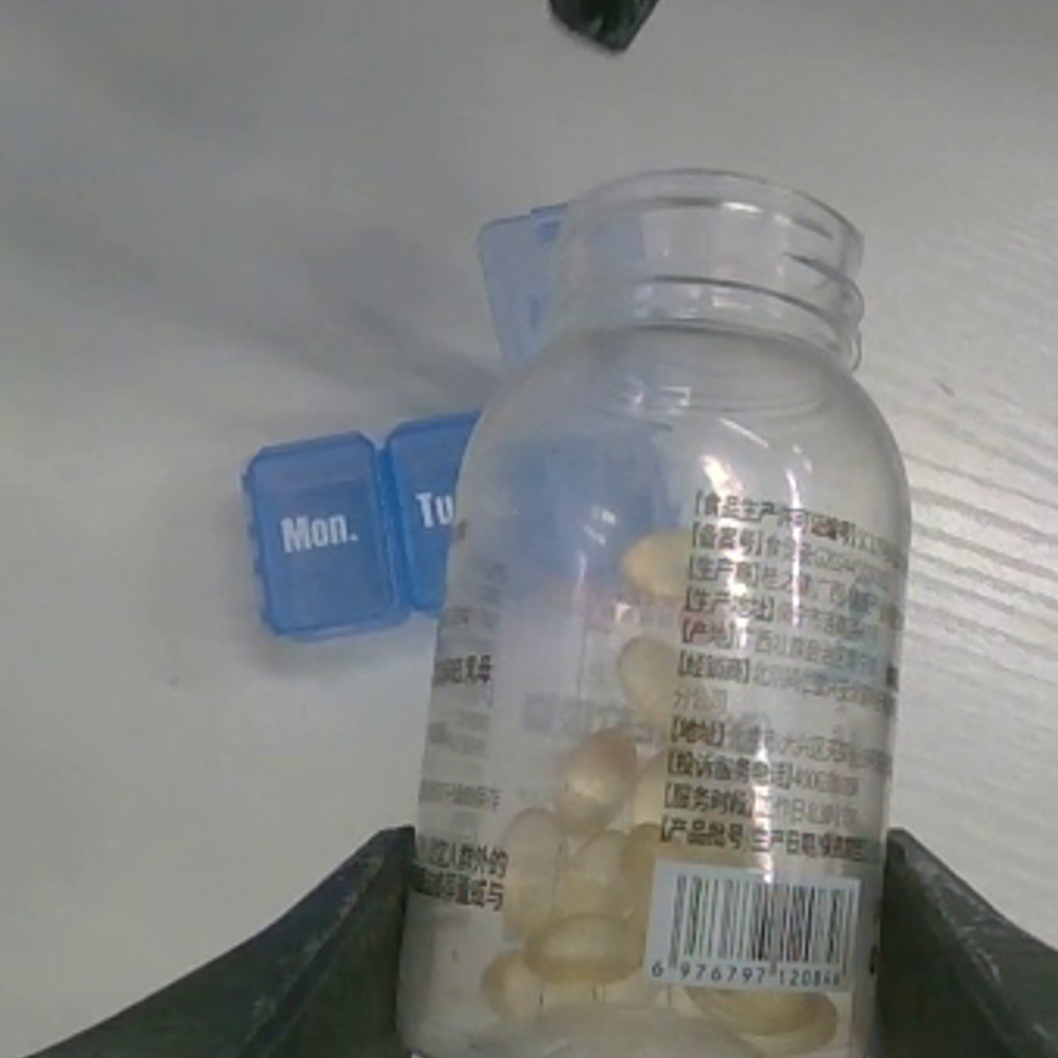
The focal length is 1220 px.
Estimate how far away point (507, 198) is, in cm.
27.6
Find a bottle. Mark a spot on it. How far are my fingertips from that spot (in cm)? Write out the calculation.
Where the fingertips would meet: at (650, 860), depth ≈ 14.9 cm
Bottle: at (666, 660), depth ≈ 11.6 cm
Forward = object depth - fingertip depth = 11.6 - 14.9 = -3.3 cm
Right of the fingertips ≈ 0.2 cm
Down from the fingertips ≈ -2.3 cm
Distance = √(forward² + right² + down²) = √((-3.3)² + 0.2² + (-2.3)²) = 4.0 cm
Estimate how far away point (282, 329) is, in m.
0.273
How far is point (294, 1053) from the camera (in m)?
0.094
